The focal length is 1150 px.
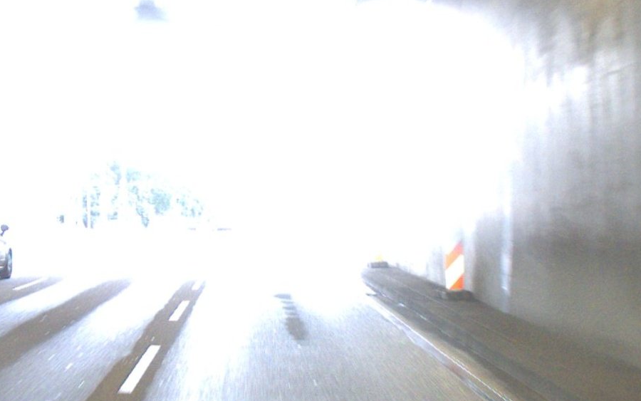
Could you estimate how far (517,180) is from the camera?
14.9 metres

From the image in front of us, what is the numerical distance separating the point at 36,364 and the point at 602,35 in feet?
20.5

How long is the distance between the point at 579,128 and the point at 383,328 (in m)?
3.61

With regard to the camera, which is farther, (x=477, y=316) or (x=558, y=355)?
(x=477, y=316)

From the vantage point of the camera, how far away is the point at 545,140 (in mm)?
13515

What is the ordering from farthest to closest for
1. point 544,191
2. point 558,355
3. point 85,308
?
point 85,308
point 544,191
point 558,355

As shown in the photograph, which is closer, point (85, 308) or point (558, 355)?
point (558, 355)

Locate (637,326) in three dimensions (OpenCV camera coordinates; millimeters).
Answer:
(2785, 1053, 10206)

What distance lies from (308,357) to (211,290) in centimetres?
894

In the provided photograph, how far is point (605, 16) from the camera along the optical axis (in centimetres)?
1107

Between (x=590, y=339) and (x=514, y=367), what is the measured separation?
1106 millimetres

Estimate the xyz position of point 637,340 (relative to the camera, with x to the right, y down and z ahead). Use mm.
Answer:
(2764, 1160, 10157)

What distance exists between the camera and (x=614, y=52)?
10.9 metres

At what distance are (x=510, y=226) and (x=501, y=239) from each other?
1.53 feet

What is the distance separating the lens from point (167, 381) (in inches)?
396

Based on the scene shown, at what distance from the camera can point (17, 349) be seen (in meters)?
12.2

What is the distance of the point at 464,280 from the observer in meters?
17.7

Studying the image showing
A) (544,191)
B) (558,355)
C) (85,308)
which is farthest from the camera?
(85,308)

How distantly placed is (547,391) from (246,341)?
430cm

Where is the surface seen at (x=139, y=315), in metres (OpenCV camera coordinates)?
(-2.53, 1.53, 15.94)

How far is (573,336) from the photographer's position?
1186 centimetres

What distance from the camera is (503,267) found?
15726mm
